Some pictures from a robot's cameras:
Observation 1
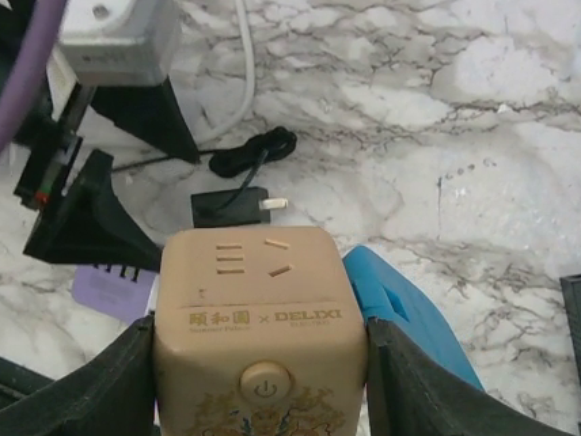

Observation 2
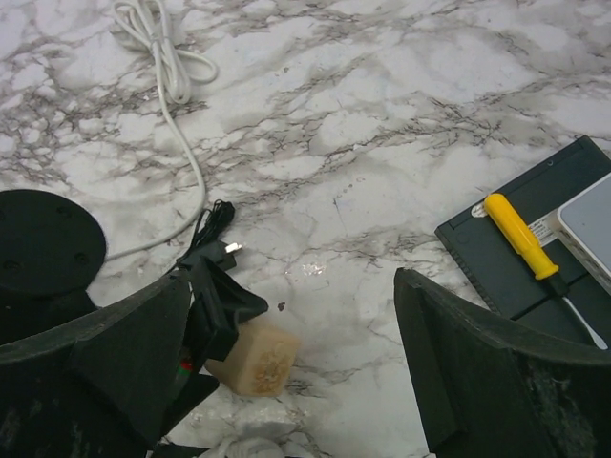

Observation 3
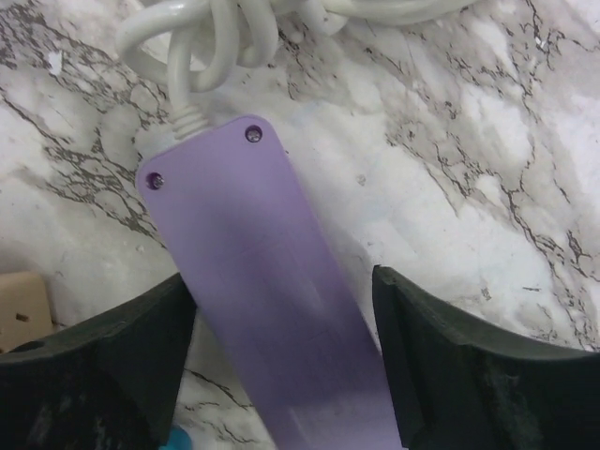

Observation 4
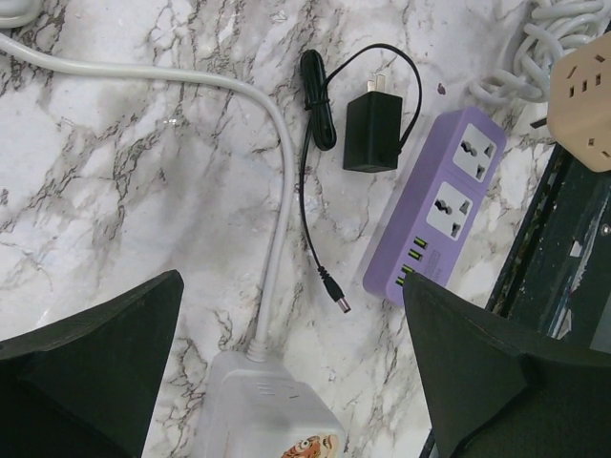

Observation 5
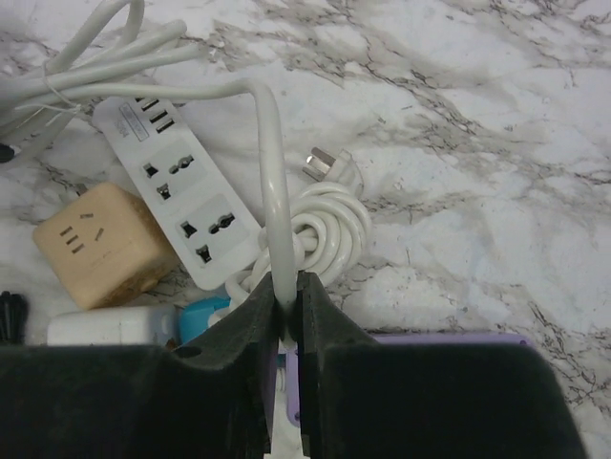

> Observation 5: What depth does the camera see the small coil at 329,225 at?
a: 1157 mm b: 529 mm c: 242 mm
c: 242 mm
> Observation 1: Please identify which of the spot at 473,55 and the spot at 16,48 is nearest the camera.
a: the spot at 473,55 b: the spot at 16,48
b: the spot at 16,48
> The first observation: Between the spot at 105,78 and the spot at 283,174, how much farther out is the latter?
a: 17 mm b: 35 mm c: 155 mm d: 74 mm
c: 155 mm
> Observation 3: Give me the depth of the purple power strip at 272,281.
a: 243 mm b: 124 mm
b: 124 mm
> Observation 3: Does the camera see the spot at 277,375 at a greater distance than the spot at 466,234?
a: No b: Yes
a: No
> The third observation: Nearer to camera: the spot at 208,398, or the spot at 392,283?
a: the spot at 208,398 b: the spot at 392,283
b: the spot at 392,283
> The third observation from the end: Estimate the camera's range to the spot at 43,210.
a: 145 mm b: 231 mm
a: 145 mm
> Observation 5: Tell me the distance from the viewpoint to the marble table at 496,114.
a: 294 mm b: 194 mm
a: 294 mm
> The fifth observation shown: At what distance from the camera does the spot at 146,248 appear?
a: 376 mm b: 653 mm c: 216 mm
c: 216 mm
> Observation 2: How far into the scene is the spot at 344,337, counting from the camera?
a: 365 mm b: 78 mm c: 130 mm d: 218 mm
a: 365 mm
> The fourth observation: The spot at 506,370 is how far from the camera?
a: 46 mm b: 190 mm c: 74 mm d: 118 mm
c: 74 mm
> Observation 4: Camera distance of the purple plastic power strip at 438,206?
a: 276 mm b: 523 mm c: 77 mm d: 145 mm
a: 276 mm
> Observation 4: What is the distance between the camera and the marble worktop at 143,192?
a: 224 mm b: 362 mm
a: 224 mm
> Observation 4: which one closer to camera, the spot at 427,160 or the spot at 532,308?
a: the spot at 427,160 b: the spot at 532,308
a: the spot at 427,160
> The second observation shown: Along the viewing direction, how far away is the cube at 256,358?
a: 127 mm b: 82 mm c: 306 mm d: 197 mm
c: 306 mm
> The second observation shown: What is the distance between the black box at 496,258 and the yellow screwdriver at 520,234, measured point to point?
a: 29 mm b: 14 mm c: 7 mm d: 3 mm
a: 29 mm
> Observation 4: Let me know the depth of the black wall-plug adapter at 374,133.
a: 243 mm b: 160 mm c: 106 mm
a: 243 mm
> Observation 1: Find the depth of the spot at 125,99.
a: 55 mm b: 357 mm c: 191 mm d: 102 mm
b: 357 mm
